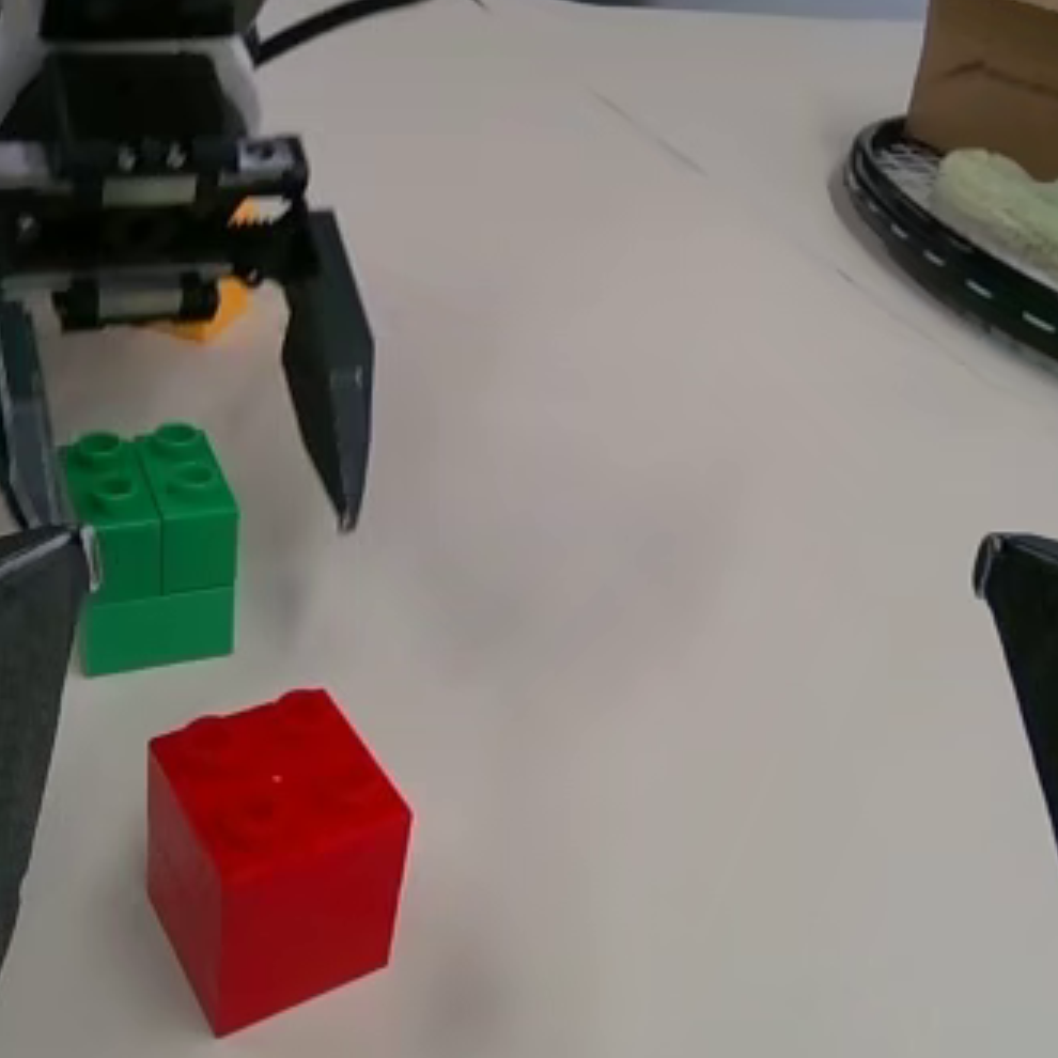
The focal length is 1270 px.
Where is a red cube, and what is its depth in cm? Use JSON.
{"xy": [280, 828], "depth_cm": 18.0}
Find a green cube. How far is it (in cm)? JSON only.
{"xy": [161, 629], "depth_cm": 24.8}
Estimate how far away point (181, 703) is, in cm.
24.6
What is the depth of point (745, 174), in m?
0.58
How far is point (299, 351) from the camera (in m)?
0.27
